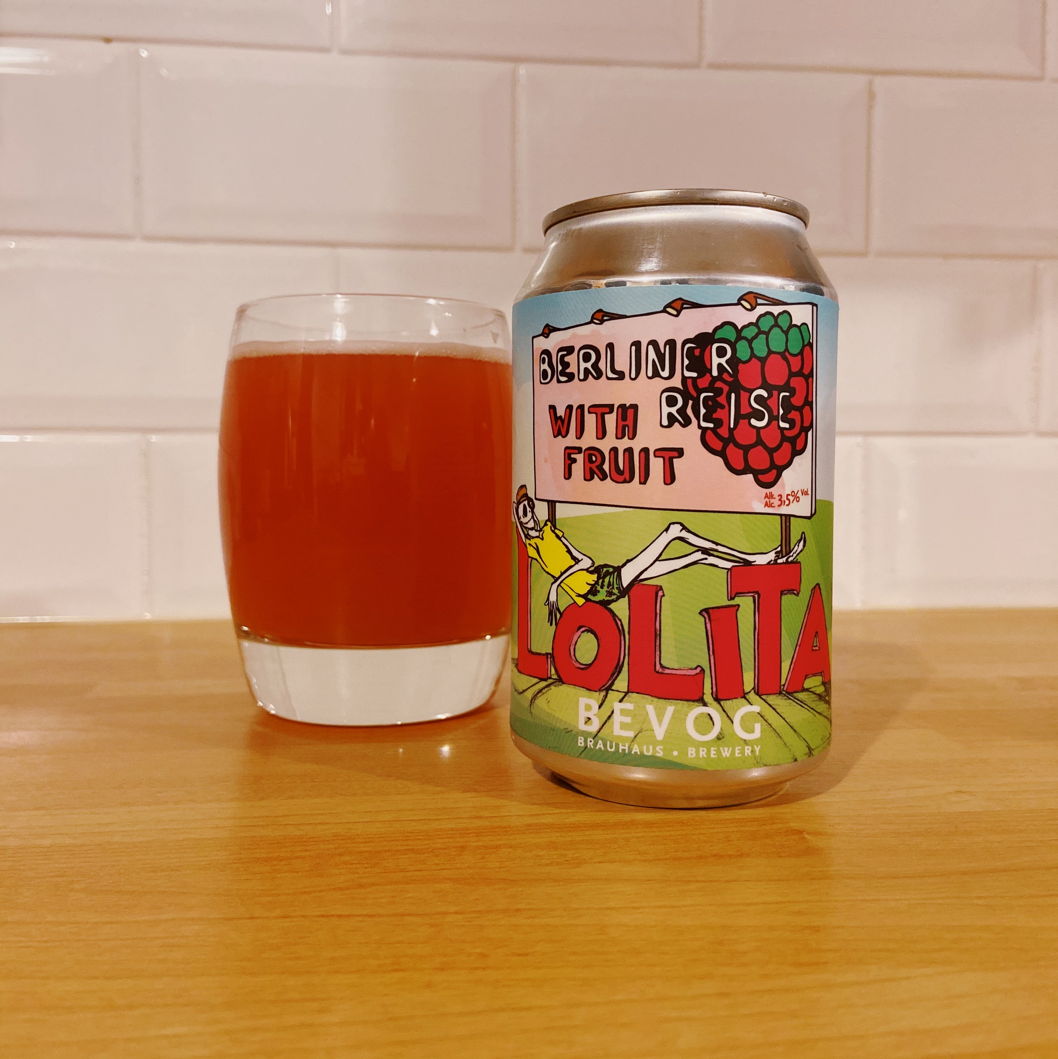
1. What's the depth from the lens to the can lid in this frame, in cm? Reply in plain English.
Roughly 28cm.
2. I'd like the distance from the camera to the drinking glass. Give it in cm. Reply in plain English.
34cm.
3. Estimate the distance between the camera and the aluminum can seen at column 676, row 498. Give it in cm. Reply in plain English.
It's 28cm away.
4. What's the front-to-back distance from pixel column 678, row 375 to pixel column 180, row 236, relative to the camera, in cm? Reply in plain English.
Pixel column 180, row 236 is farther by 22cm.
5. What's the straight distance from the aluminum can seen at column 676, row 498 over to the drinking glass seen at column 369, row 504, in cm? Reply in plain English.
My estimate is 9cm.
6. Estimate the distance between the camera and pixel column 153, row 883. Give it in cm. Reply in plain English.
That's 26cm.
